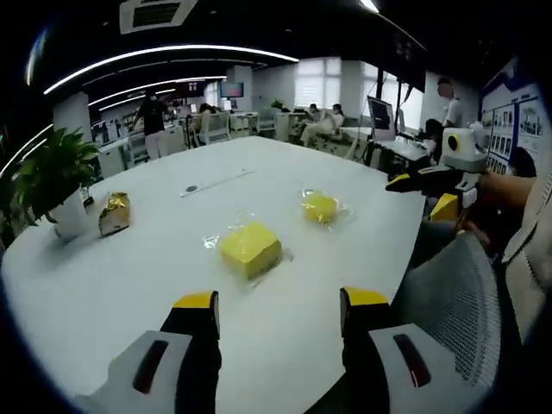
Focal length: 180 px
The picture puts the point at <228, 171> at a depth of 26.4 in.
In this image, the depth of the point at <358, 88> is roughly 148.3 in.
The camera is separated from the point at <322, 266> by 12.0 in.
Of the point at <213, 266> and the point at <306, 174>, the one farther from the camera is the point at <306, 174>.
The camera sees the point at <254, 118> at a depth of 151.4 in.
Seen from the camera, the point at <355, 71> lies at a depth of 140.7 in.
